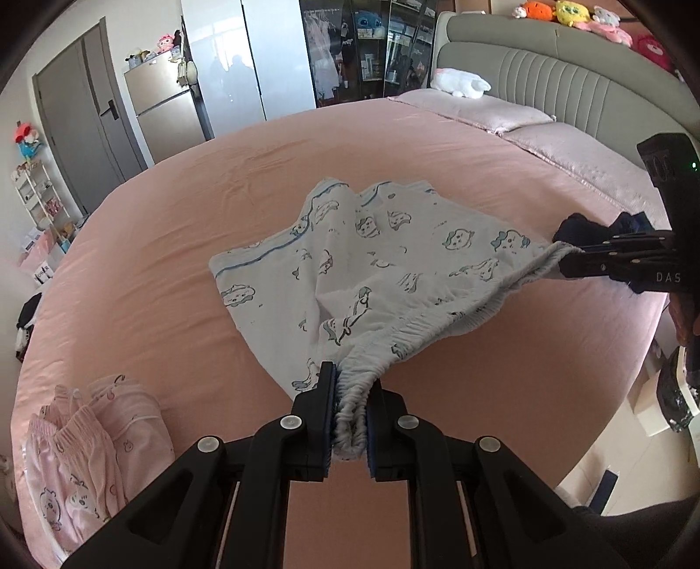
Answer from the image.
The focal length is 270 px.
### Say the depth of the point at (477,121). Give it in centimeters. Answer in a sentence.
The photo places the point at (477,121) at a depth of 70.1cm.

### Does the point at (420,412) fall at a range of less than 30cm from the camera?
yes

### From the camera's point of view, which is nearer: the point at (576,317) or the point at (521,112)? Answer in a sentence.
In the comparison between the point at (576,317) and the point at (521,112), the closer to the camera is the point at (576,317).

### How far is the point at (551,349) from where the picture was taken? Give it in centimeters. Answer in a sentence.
By my estimate, the point at (551,349) is 21.3cm from the camera.

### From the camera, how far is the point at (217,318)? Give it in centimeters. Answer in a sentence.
The point at (217,318) lies at roughly 28.2cm from the camera.

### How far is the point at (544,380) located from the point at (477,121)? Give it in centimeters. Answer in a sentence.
The straight-line distance between the point at (544,380) and the point at (477,121) is 90.0cm.

